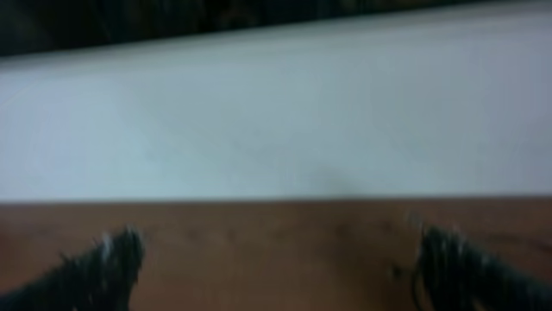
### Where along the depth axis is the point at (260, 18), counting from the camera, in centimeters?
Approximately 49.7 cm.

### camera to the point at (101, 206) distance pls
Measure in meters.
Approximately 0.733 m.

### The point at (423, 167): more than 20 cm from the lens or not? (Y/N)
Y.

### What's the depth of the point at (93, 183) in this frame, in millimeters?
Approximately 727 mm.

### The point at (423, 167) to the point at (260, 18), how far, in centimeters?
Approximately 44.4 cm.

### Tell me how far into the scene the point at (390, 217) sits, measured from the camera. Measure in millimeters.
Approximately 596 mm.

